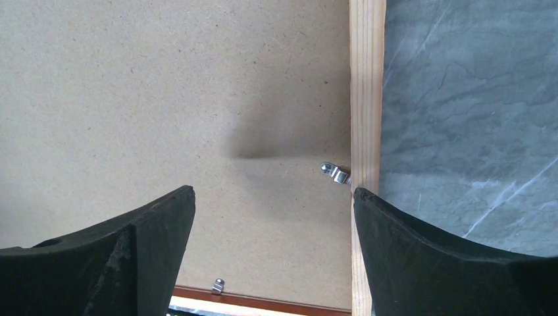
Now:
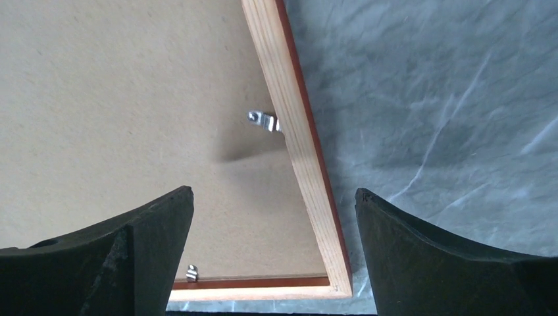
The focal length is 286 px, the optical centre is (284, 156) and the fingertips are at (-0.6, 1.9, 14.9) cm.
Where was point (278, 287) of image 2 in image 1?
[300, 313]
